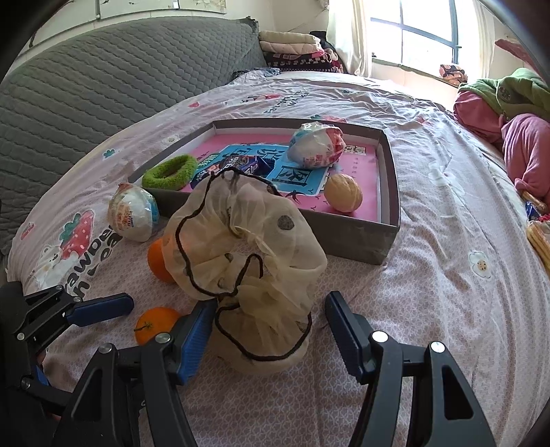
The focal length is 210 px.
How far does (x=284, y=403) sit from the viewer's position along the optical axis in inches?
3.48

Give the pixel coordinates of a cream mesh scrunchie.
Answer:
(244, 261)

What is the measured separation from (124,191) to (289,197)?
6.28 inches

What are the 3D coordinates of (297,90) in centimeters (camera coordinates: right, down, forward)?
(8.1, -49.4, 56.4)

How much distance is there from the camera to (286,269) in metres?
0.095

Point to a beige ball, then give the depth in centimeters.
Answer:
(343,193), 15.4 centimeters

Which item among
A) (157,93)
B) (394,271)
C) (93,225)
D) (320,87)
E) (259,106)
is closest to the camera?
(394,271)

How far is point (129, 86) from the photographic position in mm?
528

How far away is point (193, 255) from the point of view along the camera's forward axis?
106mm

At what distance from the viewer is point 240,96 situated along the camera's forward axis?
558 millimetres

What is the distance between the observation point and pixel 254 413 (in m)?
0.085

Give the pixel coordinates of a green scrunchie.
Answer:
(170, 172)

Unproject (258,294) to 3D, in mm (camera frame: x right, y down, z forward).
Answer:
(-7, 25, 97)

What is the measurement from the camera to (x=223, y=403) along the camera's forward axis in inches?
3.53

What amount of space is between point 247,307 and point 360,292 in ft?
0.252

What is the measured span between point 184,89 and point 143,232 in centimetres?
102.4

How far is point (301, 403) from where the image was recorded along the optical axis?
87mm

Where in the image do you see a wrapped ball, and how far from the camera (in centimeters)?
(316, 144), 19.7 centimeters

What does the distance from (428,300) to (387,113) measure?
50.3 centimetres

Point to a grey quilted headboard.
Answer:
[103, 79]

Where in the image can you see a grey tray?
(390,179)

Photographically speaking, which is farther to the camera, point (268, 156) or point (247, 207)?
point (268, 156)

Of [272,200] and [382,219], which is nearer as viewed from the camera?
[272,200]
